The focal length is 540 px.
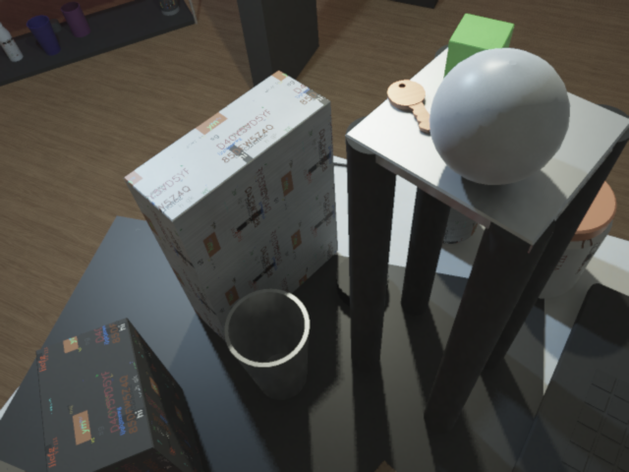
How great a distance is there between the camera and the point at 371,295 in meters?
0.379

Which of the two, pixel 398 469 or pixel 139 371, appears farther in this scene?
pixel 398 469

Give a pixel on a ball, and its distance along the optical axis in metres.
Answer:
(499, 116), 0.203 metres

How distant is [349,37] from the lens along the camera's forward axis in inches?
72.88

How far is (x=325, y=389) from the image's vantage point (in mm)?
493

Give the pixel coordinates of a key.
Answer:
(410, 100)

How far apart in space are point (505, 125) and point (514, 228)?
4.9 centimetres

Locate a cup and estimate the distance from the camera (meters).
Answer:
[269,339], 0.490 meters

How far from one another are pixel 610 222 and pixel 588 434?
0.179 m

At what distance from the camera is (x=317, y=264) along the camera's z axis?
56.0cm

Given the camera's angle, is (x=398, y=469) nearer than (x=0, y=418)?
Yes

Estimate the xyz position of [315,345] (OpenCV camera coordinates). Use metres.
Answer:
(0.001, 0.106, 0.519)

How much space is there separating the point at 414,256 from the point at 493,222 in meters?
0.216

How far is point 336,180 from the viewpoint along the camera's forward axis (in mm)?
640

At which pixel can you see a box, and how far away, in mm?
[245, 198], 399 mm

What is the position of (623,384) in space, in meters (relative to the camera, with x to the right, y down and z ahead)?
(0.268, 0.129, 0.465)

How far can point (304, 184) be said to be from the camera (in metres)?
0.450

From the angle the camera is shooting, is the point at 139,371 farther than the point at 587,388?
No

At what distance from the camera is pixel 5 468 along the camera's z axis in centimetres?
43.1

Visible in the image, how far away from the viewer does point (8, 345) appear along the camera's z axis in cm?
125.6

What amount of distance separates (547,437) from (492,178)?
0.318m
